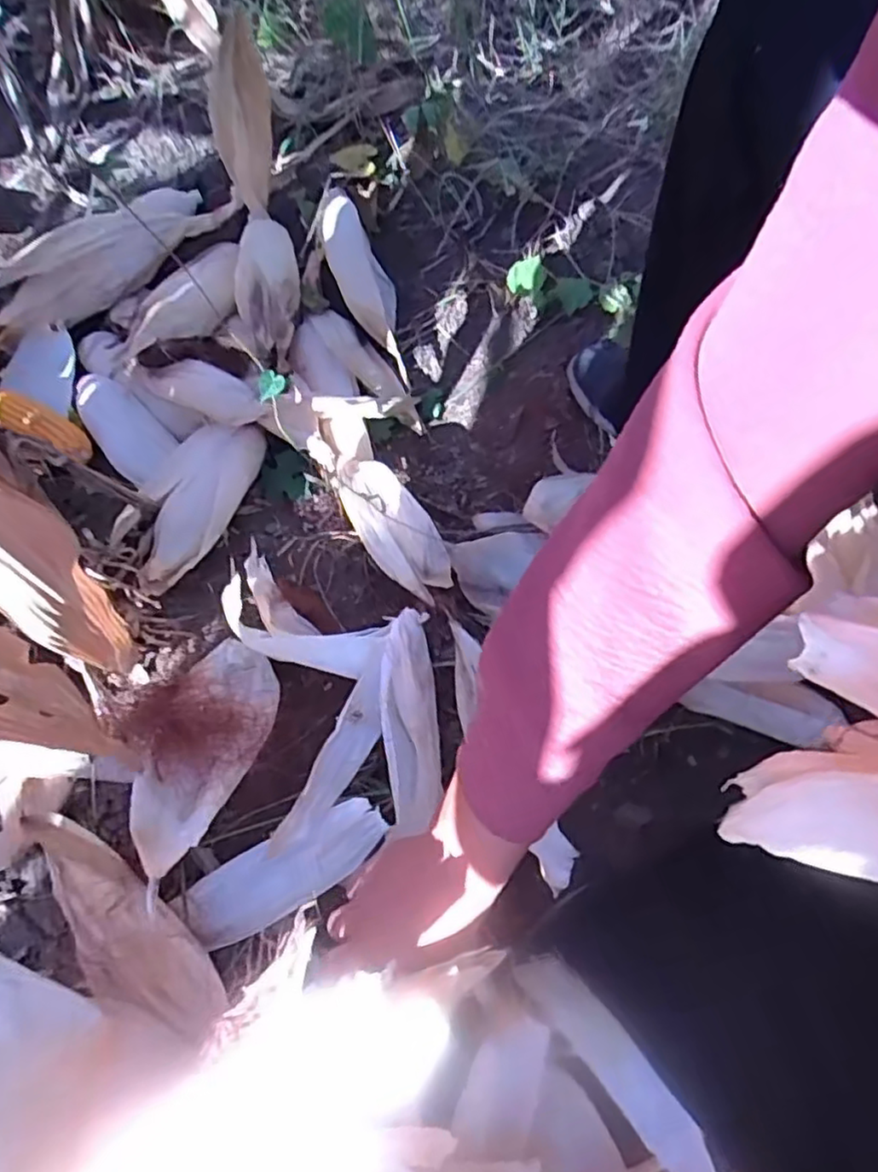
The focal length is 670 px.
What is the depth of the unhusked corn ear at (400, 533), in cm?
68.3
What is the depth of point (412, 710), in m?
0.524
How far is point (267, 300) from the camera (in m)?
0.741
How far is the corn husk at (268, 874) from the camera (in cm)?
50.7
